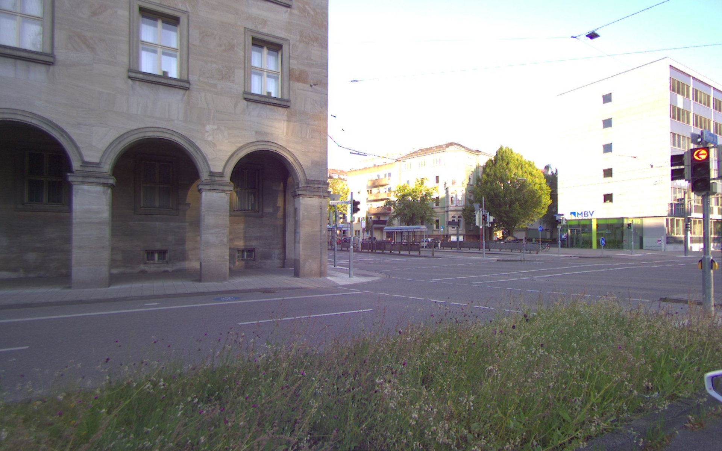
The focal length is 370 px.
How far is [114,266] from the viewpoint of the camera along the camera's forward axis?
14.5m

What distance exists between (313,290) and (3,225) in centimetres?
1128

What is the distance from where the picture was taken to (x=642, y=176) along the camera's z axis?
47.0 meters

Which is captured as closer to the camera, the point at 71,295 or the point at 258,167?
the point at 71,295

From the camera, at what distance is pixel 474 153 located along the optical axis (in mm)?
67252

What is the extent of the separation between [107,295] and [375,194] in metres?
65.3

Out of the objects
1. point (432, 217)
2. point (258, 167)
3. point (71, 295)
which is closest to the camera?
point (71, 295)

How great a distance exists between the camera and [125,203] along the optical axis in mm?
14771

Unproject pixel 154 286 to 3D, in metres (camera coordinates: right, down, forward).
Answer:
(-6.47, 1.73, 11.46)

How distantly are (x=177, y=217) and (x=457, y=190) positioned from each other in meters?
54.5

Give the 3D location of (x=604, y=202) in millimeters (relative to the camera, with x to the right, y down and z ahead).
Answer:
(33101, -3484, 50981)

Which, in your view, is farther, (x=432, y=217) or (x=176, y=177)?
(x=432, y=217)

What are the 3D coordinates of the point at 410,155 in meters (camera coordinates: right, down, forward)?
(8.86, -13.09, 69.51)

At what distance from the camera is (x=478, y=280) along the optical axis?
1388 cm

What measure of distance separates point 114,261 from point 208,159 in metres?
5.78

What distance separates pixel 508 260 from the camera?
74.0 feet

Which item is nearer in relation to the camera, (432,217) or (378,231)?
(432,217)

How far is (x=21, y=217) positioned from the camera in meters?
13.2

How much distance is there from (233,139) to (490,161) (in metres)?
52.2

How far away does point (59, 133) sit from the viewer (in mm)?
10976

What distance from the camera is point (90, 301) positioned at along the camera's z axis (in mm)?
9576

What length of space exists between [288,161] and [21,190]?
376 inches

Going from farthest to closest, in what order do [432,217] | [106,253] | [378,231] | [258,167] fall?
[378,231]
[432,217]
[258,167]
[106,253]
